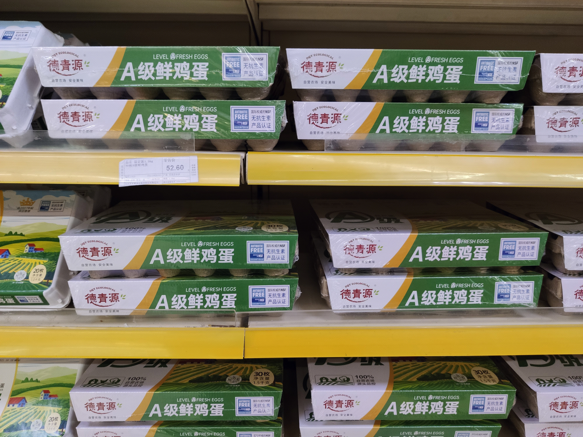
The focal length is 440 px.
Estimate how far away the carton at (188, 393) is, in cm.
75.6
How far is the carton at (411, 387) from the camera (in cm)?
76.9
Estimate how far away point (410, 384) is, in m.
0.737
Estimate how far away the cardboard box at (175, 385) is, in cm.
75.6
